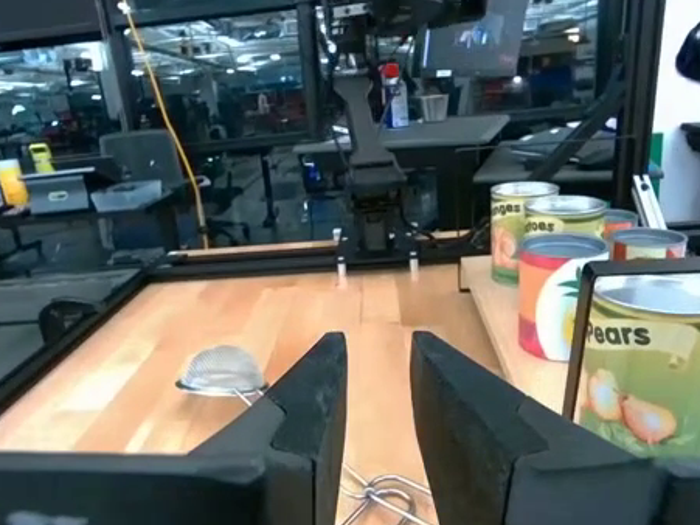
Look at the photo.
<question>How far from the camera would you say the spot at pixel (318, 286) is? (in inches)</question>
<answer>28.2 inches.</answer>
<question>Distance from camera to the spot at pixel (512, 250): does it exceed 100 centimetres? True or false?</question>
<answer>False.</answer>
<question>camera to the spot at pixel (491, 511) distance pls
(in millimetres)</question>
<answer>65 millimetres.</answer>
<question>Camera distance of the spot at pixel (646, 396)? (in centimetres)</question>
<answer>25.8 centimetres.</answer>
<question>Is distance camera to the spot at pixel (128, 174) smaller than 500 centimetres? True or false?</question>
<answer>True.</answer>
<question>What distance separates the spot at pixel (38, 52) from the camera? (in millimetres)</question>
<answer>3285 millimetres.</answer>
